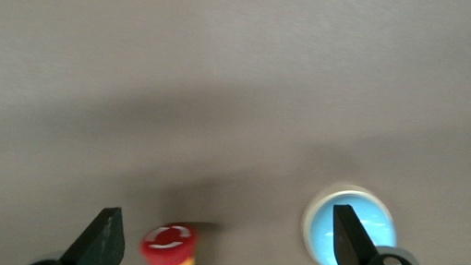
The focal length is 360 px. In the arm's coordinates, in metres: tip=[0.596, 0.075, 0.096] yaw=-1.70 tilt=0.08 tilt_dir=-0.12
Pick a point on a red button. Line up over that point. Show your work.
Red button: pixel (168, 245)
Going straight down, the gripper lands at: (235, 158)
Offset right in the picture: about -0.046 m
Offset up in the picture: about -0.053 m
Picture right, in the arm's axes = (cos(yaw), sin(yaw)) = (cos(-1.70), sin(-1.70)) = (-0.129, -0.992)
Picture up, in the arm's axes = (-sin(yaw), cos(yaw)) = (0.992, -0.129)
Move = offset right * picture right + offset up * picture up = -0.046 * (-0.129, -0.992) + (-0.053) * (0.992, -0.129) = (-0.047, 0.052) m
New position = tip + move = (0.596, 0.075) + (-0.047, 0.052) = (0.549, 0.127) m
Distance to move = sqrt((-0.047)^2 + 0.052^2) = 0.070 m
Already lined up (within 0.02 m)? 0.070 >= 0.02, so no
